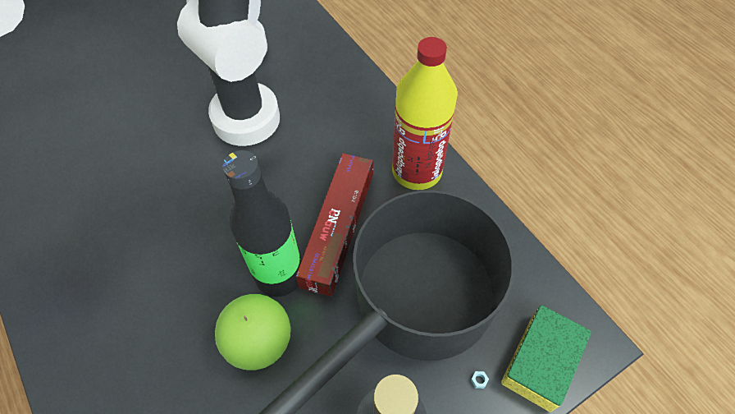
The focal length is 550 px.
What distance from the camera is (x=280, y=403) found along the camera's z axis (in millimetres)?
479

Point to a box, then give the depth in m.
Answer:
(335, 225), 0.665 m

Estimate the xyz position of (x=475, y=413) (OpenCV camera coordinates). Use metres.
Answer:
(0.116, 0.222, 0.586)

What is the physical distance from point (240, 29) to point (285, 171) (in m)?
0.203

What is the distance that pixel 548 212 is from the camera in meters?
1.669

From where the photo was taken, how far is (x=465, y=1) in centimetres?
217.3

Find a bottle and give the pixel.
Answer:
[423, 117]

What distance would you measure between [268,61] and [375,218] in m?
0.383

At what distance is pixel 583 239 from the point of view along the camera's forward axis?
1.620 meters

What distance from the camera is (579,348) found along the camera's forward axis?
0.583 meters

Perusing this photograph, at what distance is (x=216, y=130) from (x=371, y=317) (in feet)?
1.232

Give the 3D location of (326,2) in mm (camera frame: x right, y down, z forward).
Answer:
(-162, -812, 2173)

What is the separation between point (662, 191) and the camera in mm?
1704

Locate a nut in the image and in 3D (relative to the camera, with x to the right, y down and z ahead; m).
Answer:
(476, 383), at (0.118, 0.192, 0.594)

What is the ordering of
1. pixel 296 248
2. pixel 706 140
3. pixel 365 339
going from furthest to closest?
pixel 706 140 → pixel 296 248 → pixel 365 339

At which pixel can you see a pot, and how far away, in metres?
(417, 285), 0.658 metres

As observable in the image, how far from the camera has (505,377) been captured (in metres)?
0.580

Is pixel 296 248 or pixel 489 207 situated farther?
pixel 489 207

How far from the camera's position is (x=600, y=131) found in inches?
72.06

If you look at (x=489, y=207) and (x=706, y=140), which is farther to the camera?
(x=706, y=140)

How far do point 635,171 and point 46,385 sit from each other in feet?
5.557
